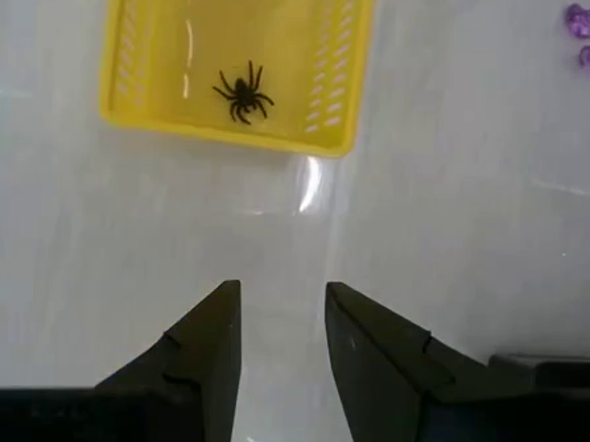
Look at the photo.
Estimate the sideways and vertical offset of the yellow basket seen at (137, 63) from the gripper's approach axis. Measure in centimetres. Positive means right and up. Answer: [-6.5, 5.9]
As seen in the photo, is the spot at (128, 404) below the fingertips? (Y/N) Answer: Y.
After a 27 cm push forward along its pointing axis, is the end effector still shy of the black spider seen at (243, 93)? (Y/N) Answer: N.
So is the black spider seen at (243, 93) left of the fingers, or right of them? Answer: left
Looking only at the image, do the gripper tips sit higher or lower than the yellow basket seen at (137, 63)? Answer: Lower.
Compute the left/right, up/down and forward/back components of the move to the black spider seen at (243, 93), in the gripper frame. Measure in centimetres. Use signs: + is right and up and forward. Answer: [-1.2, 4.4, 15.1]
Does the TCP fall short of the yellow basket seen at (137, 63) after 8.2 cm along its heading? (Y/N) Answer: Y.
